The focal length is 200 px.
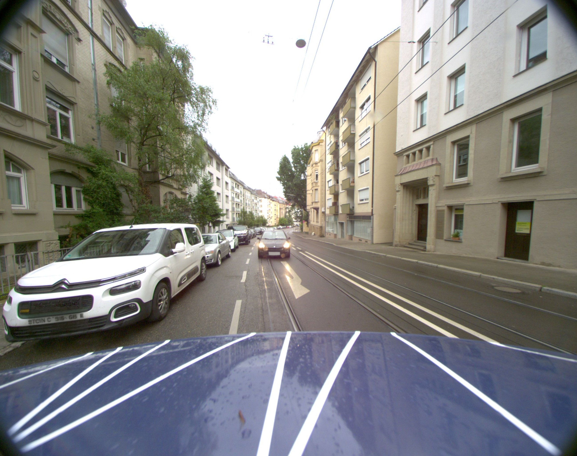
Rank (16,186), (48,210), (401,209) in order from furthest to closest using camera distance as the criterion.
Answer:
1. (401,209)
2. (48,210)
3. (16,186)

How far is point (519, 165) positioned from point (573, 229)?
3.43 meters

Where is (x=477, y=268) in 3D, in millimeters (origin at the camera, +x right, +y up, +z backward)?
(6699, -1376, -7225)

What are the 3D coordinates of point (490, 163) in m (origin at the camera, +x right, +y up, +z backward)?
(8.29, 2.73, -8.35)

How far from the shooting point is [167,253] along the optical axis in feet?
13.4

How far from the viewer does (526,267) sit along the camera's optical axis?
7241 mm

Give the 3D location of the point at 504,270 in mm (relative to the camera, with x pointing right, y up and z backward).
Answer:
(7433, -1382, -7019)

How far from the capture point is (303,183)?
50.3 metres

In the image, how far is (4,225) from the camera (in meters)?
6.42

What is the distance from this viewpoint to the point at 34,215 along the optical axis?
719 centimetres

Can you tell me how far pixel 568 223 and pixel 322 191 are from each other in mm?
29080

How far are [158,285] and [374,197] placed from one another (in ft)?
55.0

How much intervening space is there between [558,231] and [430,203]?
490 cm

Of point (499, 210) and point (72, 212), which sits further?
point (72, 212)

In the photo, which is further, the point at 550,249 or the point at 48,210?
the point at 48,210

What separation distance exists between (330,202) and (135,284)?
92.6 ft

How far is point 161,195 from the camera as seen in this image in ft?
53.9

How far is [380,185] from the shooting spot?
55.5ft

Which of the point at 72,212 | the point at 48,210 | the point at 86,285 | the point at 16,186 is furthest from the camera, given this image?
the point at 72,212

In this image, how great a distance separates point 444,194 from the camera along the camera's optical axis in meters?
10.4

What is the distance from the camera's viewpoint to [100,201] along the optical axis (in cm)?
988

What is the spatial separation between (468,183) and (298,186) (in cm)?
4570

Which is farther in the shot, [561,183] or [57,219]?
[57,219]
